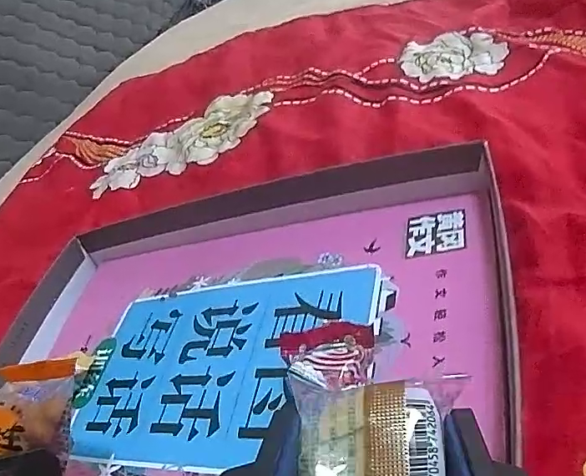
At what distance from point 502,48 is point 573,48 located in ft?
0.202

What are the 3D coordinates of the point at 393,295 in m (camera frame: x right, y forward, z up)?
(0.047, 0.234, -0.026)

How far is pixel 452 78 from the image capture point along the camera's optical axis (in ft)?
1.214

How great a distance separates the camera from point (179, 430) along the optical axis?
0.722ft

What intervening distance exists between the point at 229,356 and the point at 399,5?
485 mm

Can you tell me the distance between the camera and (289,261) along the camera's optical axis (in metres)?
0.287

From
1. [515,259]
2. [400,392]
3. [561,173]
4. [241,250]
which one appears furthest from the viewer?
[241,250]

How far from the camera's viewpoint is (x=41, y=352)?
12.45 inches

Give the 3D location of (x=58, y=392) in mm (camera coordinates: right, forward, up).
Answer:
(-98, 189, -60)

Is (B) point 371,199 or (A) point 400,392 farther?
(B) point 371,199

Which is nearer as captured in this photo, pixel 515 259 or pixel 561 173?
pixel 515 259

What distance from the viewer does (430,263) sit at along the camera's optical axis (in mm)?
241

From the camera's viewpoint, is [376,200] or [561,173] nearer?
[561,173]

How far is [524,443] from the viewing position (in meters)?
0.154

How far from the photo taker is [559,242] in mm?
212

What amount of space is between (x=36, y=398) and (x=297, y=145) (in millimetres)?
253

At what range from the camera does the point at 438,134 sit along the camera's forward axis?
1.050 ft

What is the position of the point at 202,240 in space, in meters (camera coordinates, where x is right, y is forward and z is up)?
(-0.061, 0.341, -0.001)

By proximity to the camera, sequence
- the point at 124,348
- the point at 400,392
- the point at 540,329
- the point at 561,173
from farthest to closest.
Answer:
1. the point at 124,348
2. the point at 561,173
3. the point at 540,329
4. the point at 400,392

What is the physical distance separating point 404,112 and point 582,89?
0.413ft

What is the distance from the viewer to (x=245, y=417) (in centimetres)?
21.2

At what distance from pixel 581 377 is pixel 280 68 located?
45.0 centimetres
